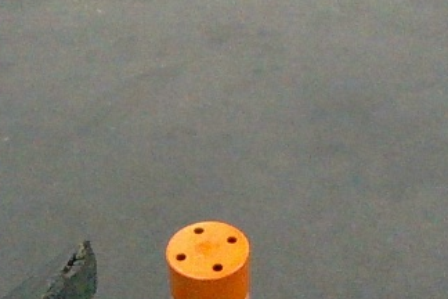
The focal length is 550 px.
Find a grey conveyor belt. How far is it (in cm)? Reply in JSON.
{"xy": [259, 67], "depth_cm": 73.4}
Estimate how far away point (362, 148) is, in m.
0.553
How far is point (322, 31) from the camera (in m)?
0.860
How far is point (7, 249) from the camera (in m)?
0.414
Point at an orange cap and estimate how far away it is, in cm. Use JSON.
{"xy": [209, 295], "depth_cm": 28.8}
